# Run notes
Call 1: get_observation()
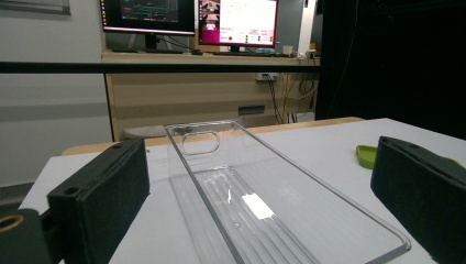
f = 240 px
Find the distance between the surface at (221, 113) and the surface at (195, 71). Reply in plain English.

distance from the surface at (221, 113) to the surface at (195, 71) is roughly 53.7 cm

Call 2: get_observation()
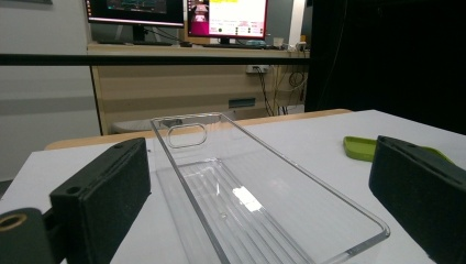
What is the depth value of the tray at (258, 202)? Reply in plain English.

The camera sees the tray at (258, 202) at a depth of 27.5 cm.

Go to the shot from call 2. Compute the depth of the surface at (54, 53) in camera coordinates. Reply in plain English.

The surface at (54, 53) lies at roughly 113.3 cm from the camera.

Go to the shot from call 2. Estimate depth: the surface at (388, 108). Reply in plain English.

From the lens, the surface at (388, 108) is about 142.8 cm away.

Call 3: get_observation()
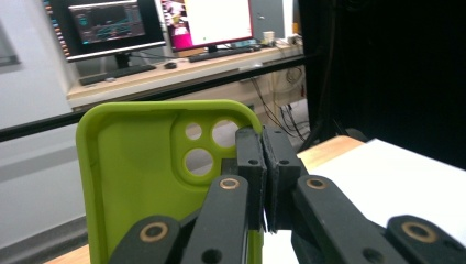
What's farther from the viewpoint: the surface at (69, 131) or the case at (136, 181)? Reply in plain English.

Ranking the surface at (69, 131) and the case at (136, 181) by depth, the farther comes out as the surface at (69, 131).

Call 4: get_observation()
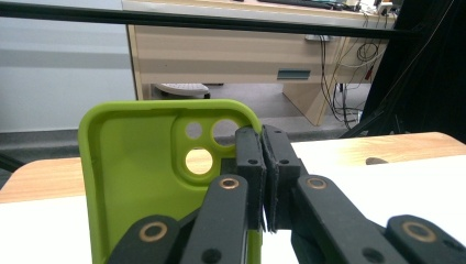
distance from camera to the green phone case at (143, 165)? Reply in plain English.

From the lens, the green phone case at (143, 165) is about 12.1 cm away.

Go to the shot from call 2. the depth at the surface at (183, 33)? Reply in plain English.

Measured from the camera, the surface at (183, 33) is 184.2 cm away.

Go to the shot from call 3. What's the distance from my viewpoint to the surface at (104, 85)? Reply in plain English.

The depth at the surface at (104, 85) is 125.1 cm.

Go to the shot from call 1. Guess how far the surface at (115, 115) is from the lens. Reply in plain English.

The surface at (115, 115) sits 138.6 cm from the camera.

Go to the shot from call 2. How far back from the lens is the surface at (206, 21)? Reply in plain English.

The camera is separated from the surface at (206, 21) by 177.0 cm.

